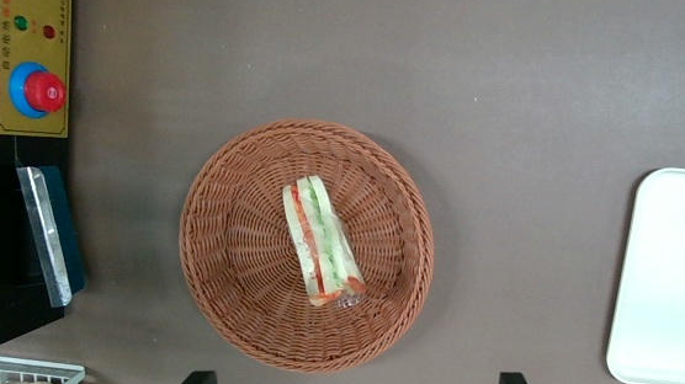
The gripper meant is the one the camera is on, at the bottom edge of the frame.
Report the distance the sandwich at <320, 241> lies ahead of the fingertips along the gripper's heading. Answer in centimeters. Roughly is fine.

33 cm

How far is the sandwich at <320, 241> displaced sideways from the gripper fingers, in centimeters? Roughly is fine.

Left: 7 cm

